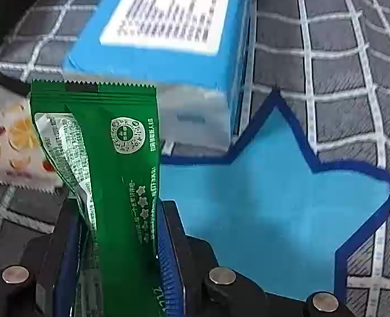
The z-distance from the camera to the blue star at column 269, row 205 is 17.7cm.
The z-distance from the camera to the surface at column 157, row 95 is 16.5cm.
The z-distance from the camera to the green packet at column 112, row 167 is 11.5cm.
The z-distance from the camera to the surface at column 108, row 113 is 11.9cm.
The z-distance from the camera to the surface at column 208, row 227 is 17.4cm.
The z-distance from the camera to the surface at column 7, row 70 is 24.4cm.
